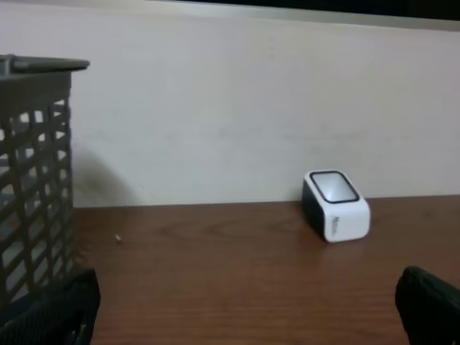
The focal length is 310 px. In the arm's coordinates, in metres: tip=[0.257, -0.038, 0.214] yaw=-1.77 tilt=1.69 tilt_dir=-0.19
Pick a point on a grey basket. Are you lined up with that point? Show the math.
Grey basket: at (5, 159)
Where the gripper would land, going straight down: below the picture
Gap right in the picture ≈ -0.179 m
Gap up in the picture ≈ 0.139 m
Picture right, in the arm's axes = (cos(yaw), sin(yaw)) = (cos(-1.77), sin(-1.77)) = (-0.198, -0.980)
Picture up, in the arm's axes = (-sin(yaw), cos(yaw)) = (0.980, -0.198)
Move = gap right × picture right + gap up × picture up = -0.179 × (-0.198, -0.980) + 0.139 × (0.980, -0.198) = (0.172, 0.148) m
Goal = tip + move = (0.257, -0.038) + (0.172, 0.148) = (0.429, 0.110) m
Length of the move = √(0.172² + 0.148²) = 0.227 m
Lined up (within 0.02 m)? 0.227 ≥ 0.02, so no
